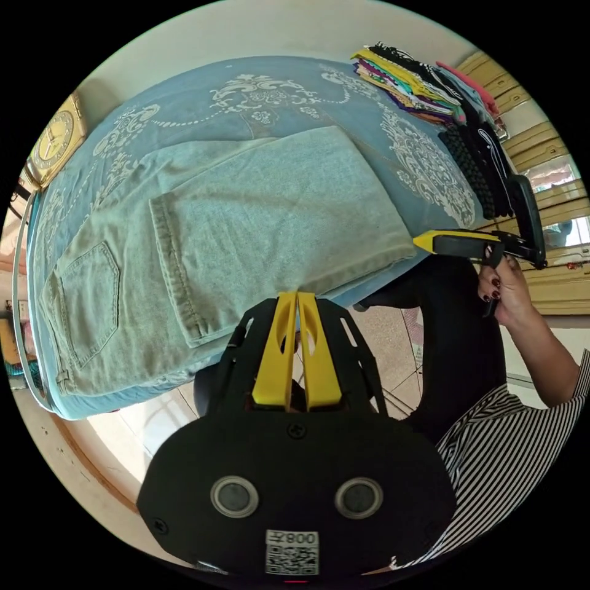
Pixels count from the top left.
Q: Which is closer: the point at (421,295), the point at (307,171)?
A: It's the point at (307,171).
Q: Which sits further from the lens, the point at (149,350) or the point at (305,146)?
A: The point at (305,146) is the farther one.
Q: What's the depth to the point at (334,195)?
A: 247 mm.
